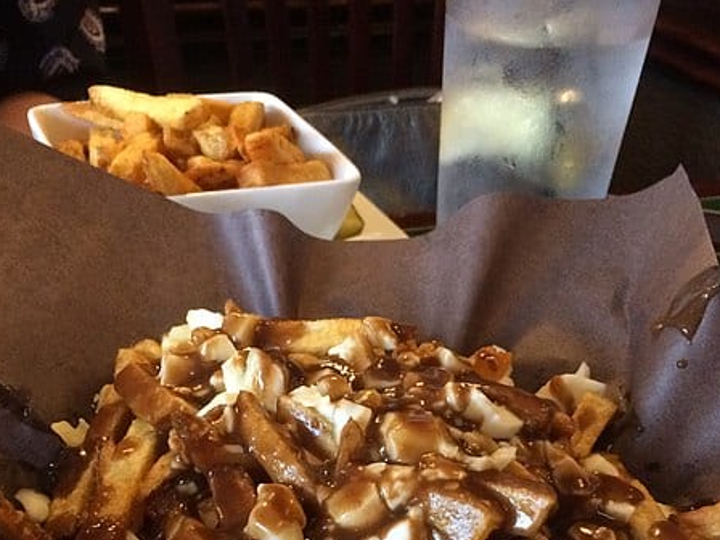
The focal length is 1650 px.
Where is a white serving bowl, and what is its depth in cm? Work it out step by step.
Location: (285, 198)
Edges: (28, 114), (355, 192)
Apparent size = sqrt((355 - 28)^2 + (192 - 114)^2) = 336 px
Real size: about 12.9 cm
Distance from the camera = focal length * real size / apparent size = 1650 * 12.9 / 336 = 63.3 cm
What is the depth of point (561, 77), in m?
0.643
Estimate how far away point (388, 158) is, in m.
0.797
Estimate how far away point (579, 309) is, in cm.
53.9
